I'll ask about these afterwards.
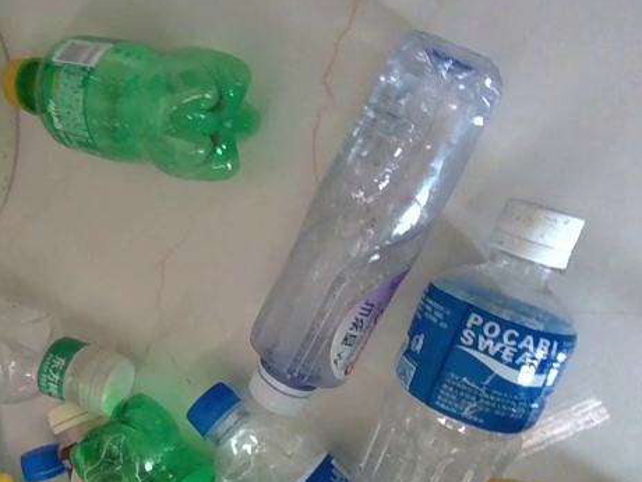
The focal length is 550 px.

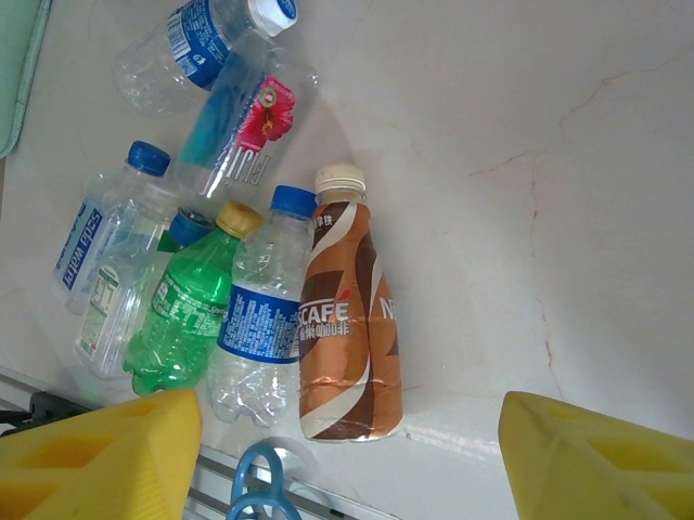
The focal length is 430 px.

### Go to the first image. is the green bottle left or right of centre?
Left

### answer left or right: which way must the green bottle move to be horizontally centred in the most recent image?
Right

